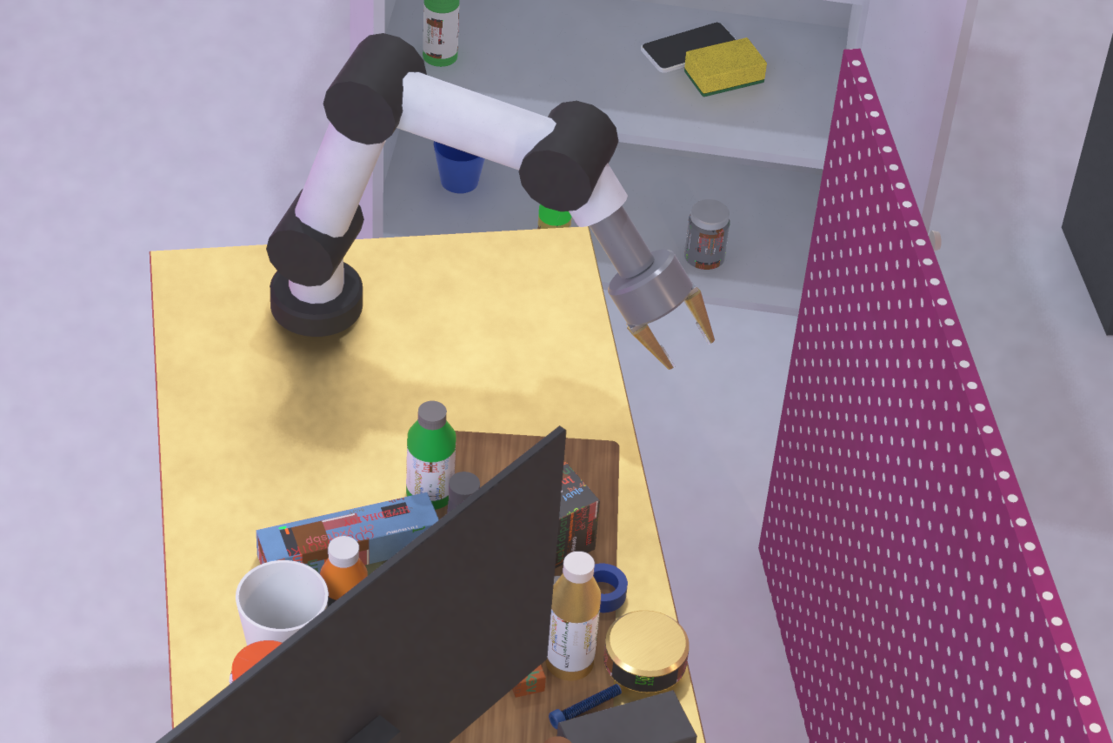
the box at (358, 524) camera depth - 2.6 metres
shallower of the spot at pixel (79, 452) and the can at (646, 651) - the can at (646, 651)
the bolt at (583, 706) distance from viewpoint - 2.5 metres
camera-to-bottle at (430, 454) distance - 2.7 metres
